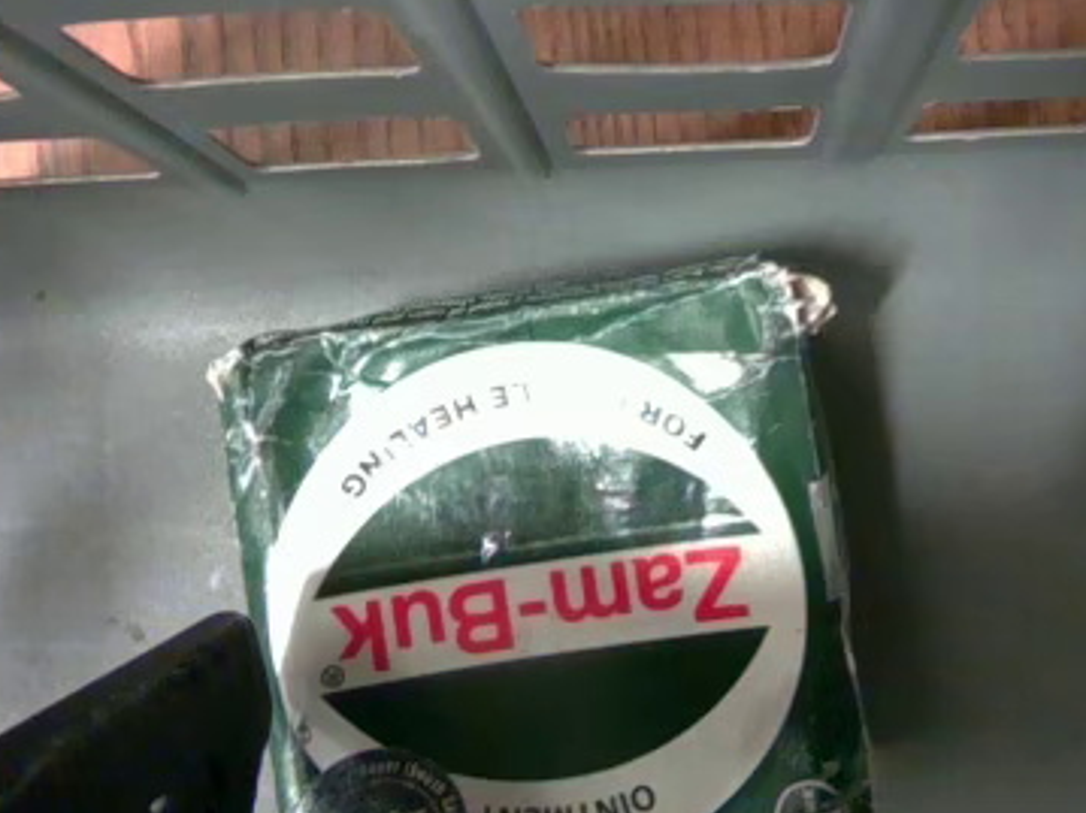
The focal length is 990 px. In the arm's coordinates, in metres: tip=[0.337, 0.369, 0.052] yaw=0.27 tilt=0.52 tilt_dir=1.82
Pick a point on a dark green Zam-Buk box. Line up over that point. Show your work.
Dark green Zam-Buk box: at (549, 581)
Going straight down, the gripper lands at: (678, 659)
Gap right in the image ~ -0.013 m
Gap up in the image ~ 0.008 m
Image right, in the arm's axes = (cos(yaw), sin(yaw)) = (cos(0.27), sin(0.27)) = (0.964, 0.267)
Image up, in the arm's axes = (-sin(yaw), cos(yaw)) = (-0.267, 0.964)
Move = gap right * image right + gap up * image up = -0.013 * (0.964, 0.267) + 0.008 * (-0.267, 0.964) = (-0.015, 0.004) m
Target = tip + move = (0.337, 0.369) + (-0.015, 0.004) = (0.322, 0.373) m
Length of the move = sqrt((-0.015)**2 + 0.004**2) = 0.016 m
Lined up to begin with (within 0.02 m)? 0.016 < 0.02, so yes
